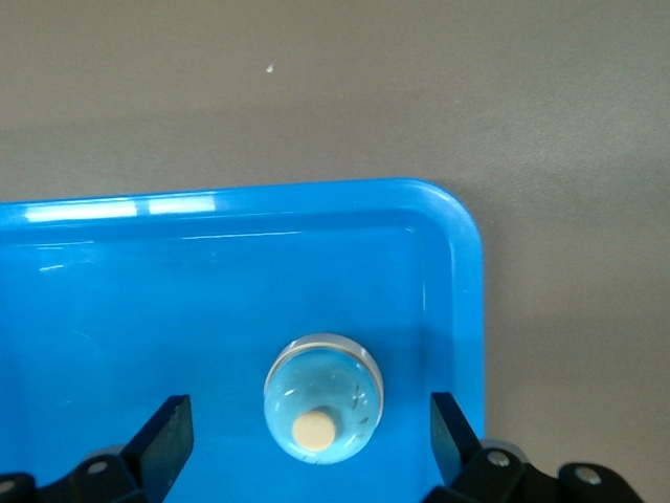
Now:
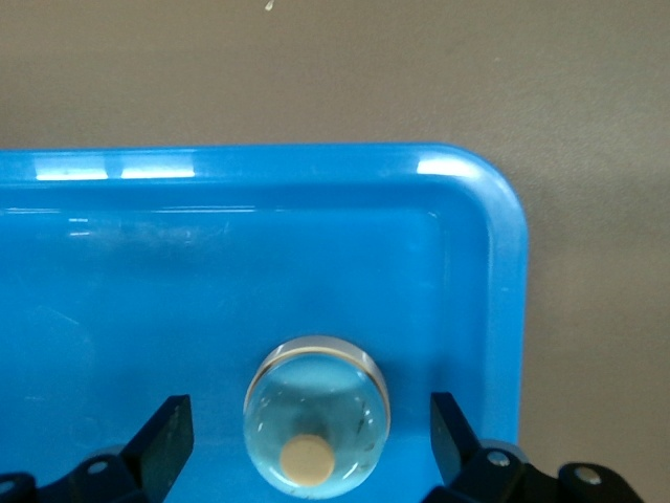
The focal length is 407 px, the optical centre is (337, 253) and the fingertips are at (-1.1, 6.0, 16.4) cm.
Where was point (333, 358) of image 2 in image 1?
[333, 351]
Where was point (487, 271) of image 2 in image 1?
[451, 277]
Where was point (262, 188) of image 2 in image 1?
[267, 218]
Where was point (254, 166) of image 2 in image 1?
[259, 201]
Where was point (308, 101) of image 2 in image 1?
[304, 143]
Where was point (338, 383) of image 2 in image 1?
[337, 370]
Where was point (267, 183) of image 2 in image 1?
[270, 216]
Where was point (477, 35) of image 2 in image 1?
[440, 82]
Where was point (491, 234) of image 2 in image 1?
[452, 247]
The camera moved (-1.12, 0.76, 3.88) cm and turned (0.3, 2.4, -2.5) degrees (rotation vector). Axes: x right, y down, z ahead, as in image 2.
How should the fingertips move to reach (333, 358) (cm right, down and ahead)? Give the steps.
In image 1: (333, 351)
Lens distortion: small
Without the rotation = (333, 351) rotated by (-0.3, -2.4, 2.5) degrees = (312, 353)
Shift in x = 312 - 333 = -21 px
Pixels from centre = 312 - 337 = -25 px
Depth = (focal length × move right - pixels from centre × move ahead) / shift = (407 × (-1.12) - (-25) × 3.88) / (-21) = (-455.84 - (-97)) / (-21) = -358.84 / (-21) = 17.1 cm
Right of the camera = (x - centre x) × depth / focal length = (333 - 337) × 17.1 / 407 = -0.2 cm
Down from the camera = (y - centre y) × depth / focal length = (358 - 253) × 17.1 / 407 = 4.4 cm
From the fingertips = (right, down, depth) - fingertips = (-0.2, 4.4, 17.1) - (-1.1, 6.0, 16.4) = (0.9, -1.6, 0.7) cm
Between the fingers? maybe
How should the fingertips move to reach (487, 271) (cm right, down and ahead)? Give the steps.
In image 1: (451, 277)
Lens distortion: small
Without the rotation = (451, 277) rotated by (-0.3, -2.4, 2.5) degrees = (432, 283)
Shift in x = 432 - 487 = -55 px
Pixels from centre = 432 - 337 = 95 px
Depth = (focal length × move right - pixels from centre × move ahead) / shift = (407 × (-1.12) - 95 × 3.88) / (-55) = (-455.84 - 368.6) / (-55) = -824.44 / (-55) = 15.0 cm
Right of the camera = (x - centre x) × depth / focal length = (487 - 337) × 15.0 / 407 = 5.5 cm
Down from the camera = (y - centre y) × depth / focal length = (271 - 253) × 15.0 / 407 = 0.7 cm
From the fingertips = (right, down, depth) - fingertips = (5.5, 0.7, 15.0) - (-1.1, 6.0, 16.4) = (6.6, -5.3, -1.4) cm
Between the fingers? no
